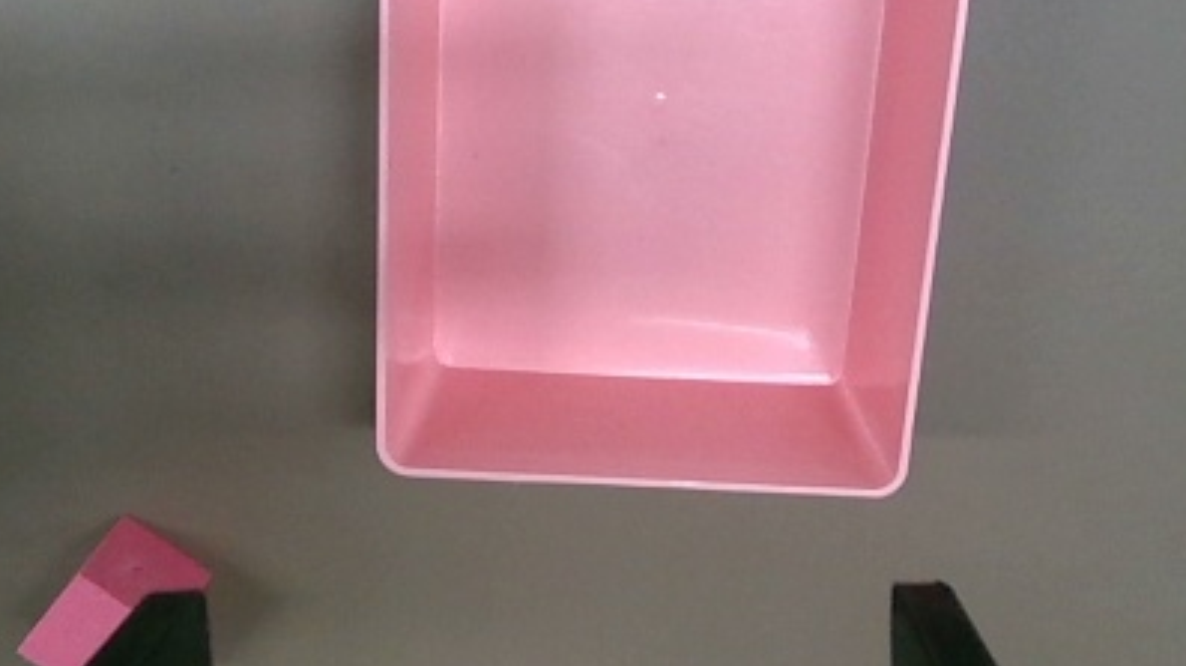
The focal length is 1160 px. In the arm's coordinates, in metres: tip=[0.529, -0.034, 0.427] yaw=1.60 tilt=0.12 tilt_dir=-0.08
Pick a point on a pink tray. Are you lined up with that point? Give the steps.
Pink tray: pixel (413, 114)
Where the gripper would land: (609, 97)
Offset right in the image ≈ -0.090 m
Offset up in the image ≈ 0.001 m
Image right, in the arm's axes = (cos(yaw), sin(yaw)) = (cos(1.60), sin(1.60)) = (-0.029, 1.000)
Image up, in the arm's axes = (-sin(yaw), cos(yaw)) = (-1.000, -0.029)
Move = offset right · image right + offset up · image up = -0.090 · (-0.029, 1.000) + 0.001 · (-1.000, -0.029) = (0.002, -0.090) m
Goal = tip + move = (0.529, -0.034) + (0.002, -0.090) = (0.531, -0.124) m
Length of the move = √(0.002² + (-0.090)²) = 0.090 m
Lined up (within 0.02 m)? 0.090 ≥ 0.02, so no
